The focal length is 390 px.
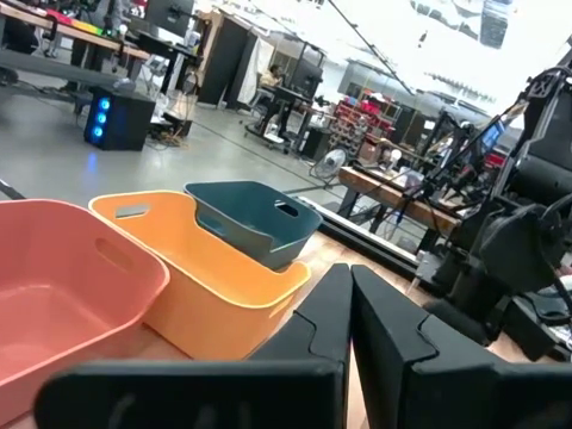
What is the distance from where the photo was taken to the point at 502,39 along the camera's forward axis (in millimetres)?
4263

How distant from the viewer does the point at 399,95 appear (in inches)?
188.50

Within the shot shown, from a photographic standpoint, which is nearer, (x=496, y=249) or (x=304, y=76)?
(x=496, y=249)

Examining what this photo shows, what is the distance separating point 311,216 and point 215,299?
339 millimetres

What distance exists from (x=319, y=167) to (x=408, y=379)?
4.78 meters

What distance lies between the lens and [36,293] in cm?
34.5

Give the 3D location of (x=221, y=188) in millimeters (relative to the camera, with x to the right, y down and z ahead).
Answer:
(-95, -38, 586)

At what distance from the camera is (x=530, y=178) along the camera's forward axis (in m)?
0.38

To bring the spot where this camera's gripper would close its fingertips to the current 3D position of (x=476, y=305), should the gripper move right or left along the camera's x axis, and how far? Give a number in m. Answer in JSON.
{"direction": "right", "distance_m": 0.183}

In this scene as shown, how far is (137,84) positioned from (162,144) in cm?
64.3

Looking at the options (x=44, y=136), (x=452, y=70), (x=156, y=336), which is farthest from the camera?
(x=452, y=70)

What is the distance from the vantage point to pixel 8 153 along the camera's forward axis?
2.68 m

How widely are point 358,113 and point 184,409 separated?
15.912 ft

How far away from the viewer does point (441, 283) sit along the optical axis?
27.78 inches

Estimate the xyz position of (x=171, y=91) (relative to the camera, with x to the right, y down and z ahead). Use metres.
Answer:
(-1.180, -1.280, 4.127)

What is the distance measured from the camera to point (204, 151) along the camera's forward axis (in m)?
4.35

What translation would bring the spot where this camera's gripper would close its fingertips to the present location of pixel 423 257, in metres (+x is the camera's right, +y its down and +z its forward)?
(0.284, 0.075, 0.718)

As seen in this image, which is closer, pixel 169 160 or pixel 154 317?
pixel 154 317

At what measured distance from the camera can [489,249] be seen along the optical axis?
1.075 feet

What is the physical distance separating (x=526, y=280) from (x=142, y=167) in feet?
10.90

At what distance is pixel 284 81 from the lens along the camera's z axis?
4.92 meters

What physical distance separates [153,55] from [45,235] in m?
3.82

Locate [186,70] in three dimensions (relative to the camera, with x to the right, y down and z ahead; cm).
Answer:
(-105.7, -154.5, 426.6)

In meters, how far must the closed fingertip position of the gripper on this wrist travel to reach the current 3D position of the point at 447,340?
0.05

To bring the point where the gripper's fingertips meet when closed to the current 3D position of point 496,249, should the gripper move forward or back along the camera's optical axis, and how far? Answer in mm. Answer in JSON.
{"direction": "forward", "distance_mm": 218}

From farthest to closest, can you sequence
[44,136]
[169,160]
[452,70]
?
[452,70] > [169,160] > [44,136]

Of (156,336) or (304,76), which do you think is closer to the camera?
(156,336)
